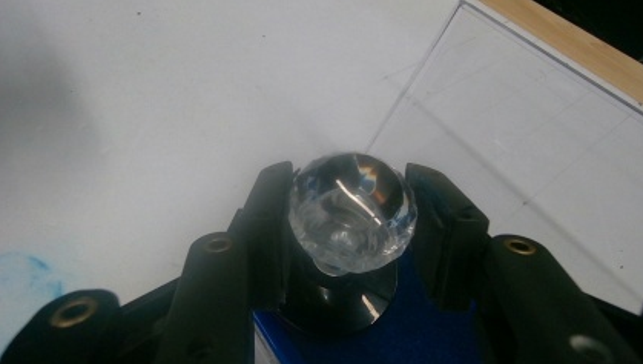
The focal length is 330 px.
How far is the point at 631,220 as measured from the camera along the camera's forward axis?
0.19 meters

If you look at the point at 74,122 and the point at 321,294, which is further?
the point at 74,122

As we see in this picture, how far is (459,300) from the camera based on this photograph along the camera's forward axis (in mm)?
82

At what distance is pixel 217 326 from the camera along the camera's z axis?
0.05 meters

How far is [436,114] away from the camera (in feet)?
0.72

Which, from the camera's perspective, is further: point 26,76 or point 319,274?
point 26,76

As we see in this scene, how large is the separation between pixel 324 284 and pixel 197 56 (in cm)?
19.1

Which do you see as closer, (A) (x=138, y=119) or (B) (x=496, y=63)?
(A) (x=138, y=119)

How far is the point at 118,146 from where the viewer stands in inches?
7.14

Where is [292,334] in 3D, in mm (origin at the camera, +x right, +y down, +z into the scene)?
(-10, 50, 109)

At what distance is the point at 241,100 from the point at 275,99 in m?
0.02

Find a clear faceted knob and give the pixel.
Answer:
(352,214)

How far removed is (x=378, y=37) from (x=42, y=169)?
0.23m

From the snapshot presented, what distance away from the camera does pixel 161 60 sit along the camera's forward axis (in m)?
0.22

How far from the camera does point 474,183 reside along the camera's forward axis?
19.1 centimetres

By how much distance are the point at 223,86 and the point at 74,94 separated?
0.286 ft

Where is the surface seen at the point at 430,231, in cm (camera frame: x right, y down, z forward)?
(2.8, 1.3, 8.5)

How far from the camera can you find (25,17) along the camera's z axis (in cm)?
23.2
